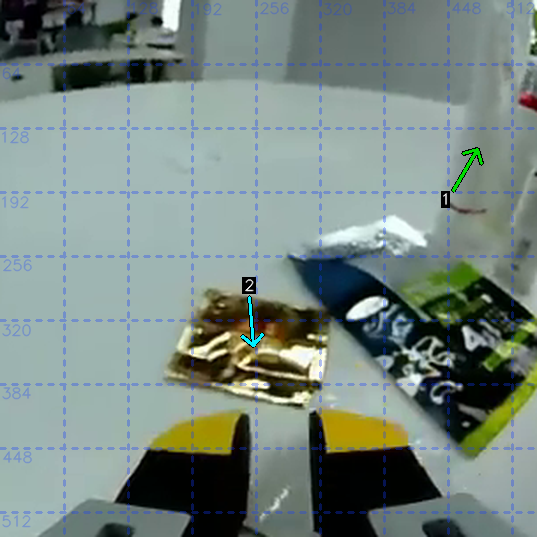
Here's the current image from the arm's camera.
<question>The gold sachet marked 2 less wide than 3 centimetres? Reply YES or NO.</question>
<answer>NO.</answer>
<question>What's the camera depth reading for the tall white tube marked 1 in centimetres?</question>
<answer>About 22.4 centimetres.</answer>
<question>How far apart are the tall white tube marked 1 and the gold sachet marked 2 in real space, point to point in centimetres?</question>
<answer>About 19.6 centimetres.</answer>
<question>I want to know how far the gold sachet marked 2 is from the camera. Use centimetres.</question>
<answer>About 16.1 centimetres.</answer>
